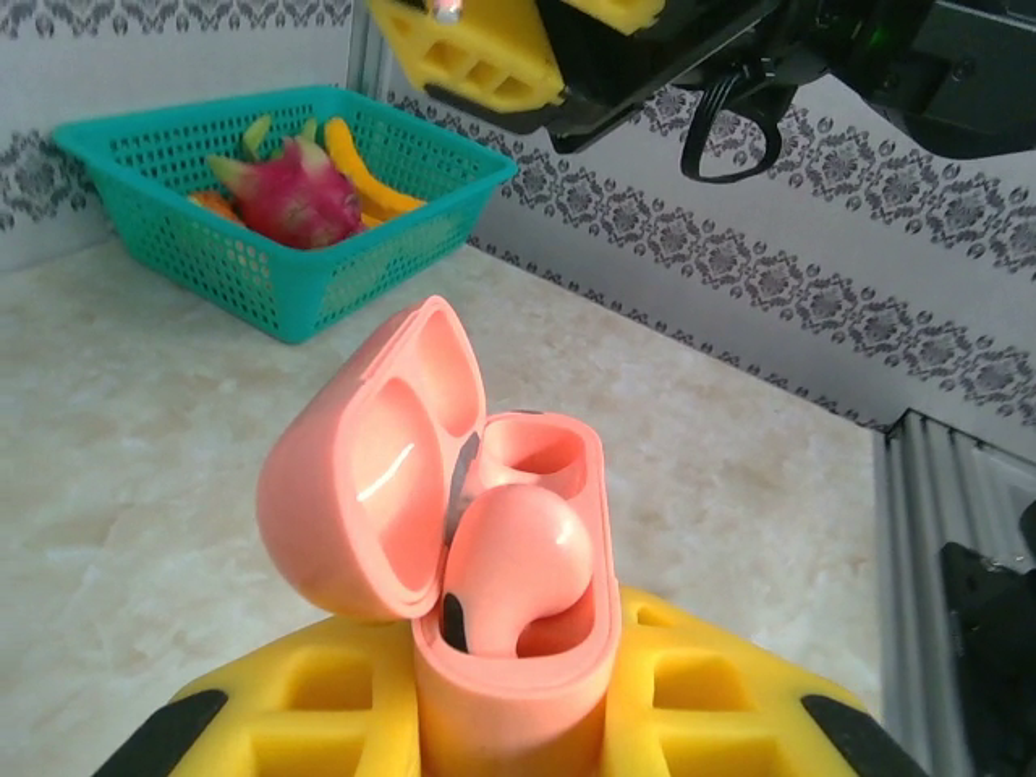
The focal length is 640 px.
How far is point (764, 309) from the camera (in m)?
0.710
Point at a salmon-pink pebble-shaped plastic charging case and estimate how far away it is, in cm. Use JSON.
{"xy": [390, 397], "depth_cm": 7.3}
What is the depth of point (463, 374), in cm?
9.9
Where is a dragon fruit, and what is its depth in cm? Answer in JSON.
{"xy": [297, 201], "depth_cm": 53.6}
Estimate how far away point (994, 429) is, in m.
0.665
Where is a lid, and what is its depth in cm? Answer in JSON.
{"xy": [353, 478], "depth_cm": 5.4}
